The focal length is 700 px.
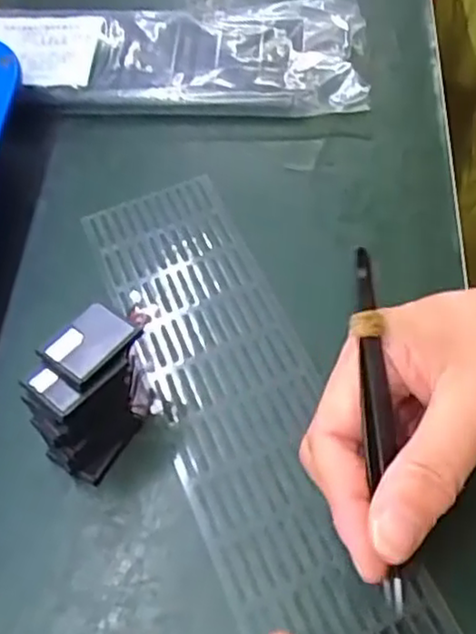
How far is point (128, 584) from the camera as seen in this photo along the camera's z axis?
276 mm

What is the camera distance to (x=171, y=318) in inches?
13.26

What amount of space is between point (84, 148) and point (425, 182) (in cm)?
19.2

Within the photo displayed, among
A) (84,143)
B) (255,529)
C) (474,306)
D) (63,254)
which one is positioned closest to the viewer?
(474,306)

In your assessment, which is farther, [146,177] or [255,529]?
[146,177]

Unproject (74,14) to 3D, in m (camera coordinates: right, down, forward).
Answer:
(-0.101, -0.188, 0.433)

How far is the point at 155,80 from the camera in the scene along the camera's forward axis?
15.74 inches

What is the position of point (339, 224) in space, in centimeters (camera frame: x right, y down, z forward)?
(5.2, -4.8, 35.8)

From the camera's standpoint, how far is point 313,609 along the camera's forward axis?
264 mm

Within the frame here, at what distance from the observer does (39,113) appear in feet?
1.334

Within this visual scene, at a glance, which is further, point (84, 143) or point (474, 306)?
point (84, 143)

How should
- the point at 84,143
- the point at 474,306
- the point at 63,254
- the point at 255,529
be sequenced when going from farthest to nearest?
1. the point at 84,143
2. the point at 63,254
3. the point at 255,529
4. the point at 474,306

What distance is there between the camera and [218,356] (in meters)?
0.323

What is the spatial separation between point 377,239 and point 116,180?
14.8 cm

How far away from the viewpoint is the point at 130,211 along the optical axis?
375 millimetres

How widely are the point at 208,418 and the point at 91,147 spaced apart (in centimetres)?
18.2

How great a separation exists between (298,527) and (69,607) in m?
0.089

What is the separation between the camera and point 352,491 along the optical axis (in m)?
0.228

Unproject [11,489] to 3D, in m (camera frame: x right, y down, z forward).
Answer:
(-0.092, 0.069, 0.299)

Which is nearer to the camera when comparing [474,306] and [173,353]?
[474,306]

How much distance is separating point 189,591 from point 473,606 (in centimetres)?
10.4

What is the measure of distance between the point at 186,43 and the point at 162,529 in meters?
0.277

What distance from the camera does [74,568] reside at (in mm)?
280
